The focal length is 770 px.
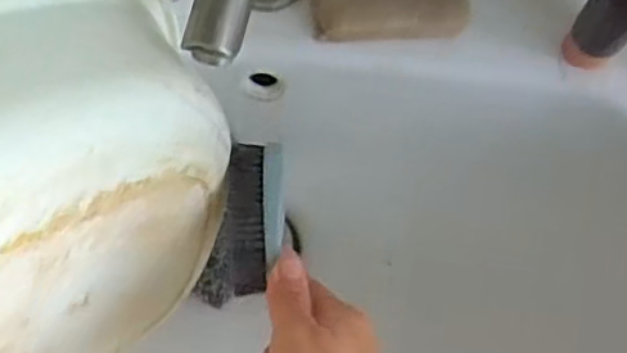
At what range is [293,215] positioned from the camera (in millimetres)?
571

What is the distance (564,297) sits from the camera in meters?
0.51

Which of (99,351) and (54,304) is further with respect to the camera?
(99,351)

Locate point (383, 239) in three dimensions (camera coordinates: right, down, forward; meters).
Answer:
(0.051, 0.046, 0.562)

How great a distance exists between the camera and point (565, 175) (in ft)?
1.64

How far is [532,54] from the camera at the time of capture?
50.5cm

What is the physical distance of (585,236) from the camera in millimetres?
496

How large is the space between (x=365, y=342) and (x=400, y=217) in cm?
20.5

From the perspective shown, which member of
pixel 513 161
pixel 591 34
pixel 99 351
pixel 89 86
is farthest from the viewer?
pixel 513 161

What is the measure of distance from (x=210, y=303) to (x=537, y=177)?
241mm

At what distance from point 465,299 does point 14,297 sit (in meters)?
0.32

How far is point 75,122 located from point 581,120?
1.040ft

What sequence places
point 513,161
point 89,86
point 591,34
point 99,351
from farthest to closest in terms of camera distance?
1. point 513,161
2. point 591,34
3. point 99,351
4. point 89,86

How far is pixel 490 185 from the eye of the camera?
52.7 centimetres

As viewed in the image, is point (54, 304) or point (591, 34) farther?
point (591, 34)

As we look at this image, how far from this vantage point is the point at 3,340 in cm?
34.5

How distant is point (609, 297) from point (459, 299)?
0.10 metres

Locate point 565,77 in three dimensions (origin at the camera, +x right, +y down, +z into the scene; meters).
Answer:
(0.162, -0.064, 0.495)

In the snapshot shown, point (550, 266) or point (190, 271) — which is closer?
point (190, 271)

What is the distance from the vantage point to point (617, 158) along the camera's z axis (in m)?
0.48

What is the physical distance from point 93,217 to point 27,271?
36mm

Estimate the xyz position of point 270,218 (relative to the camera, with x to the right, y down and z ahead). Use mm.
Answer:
(-23, 22, 408)

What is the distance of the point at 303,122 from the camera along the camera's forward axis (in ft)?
1.79
